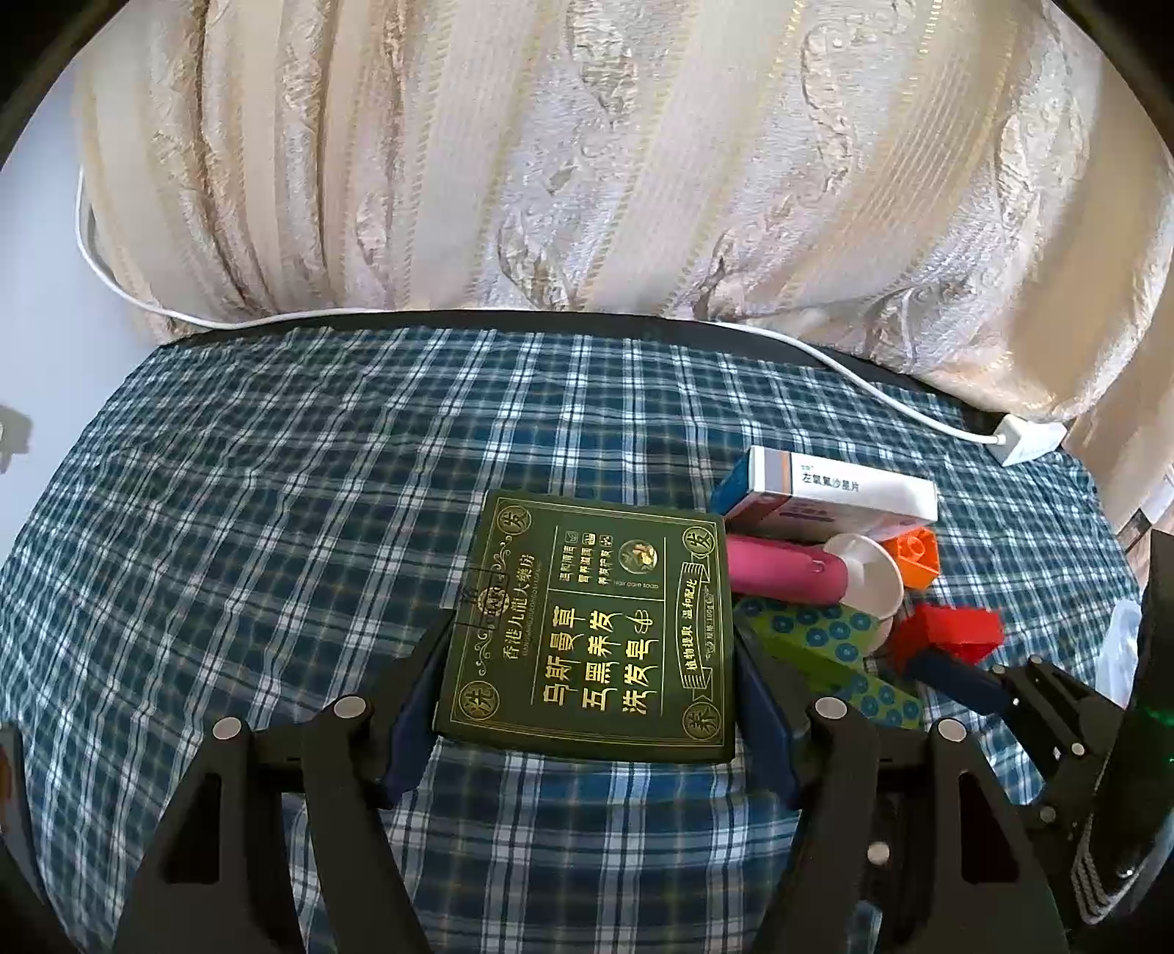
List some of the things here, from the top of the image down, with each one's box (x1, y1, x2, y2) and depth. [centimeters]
1. orange toy block: [882, 528, 940, 591], 19.7 cm
2. white plastic cup: [823, 534, 905, 620], 18.0 cm
3. pink cylindrical bottle: [726, 535, 849, 605], 16.2 cm

